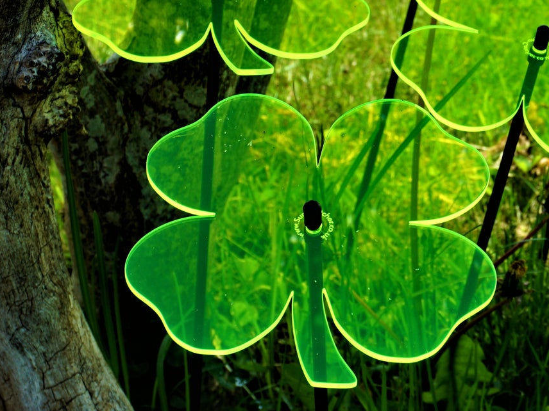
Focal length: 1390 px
Question: how wide is the transparent green plastic at 328,264, more than 100 mm? (Y/N)
Answer: Y

Question: What is the distance between the camera and the transparent green plastic at 328,264?
Answer: about 758 mm

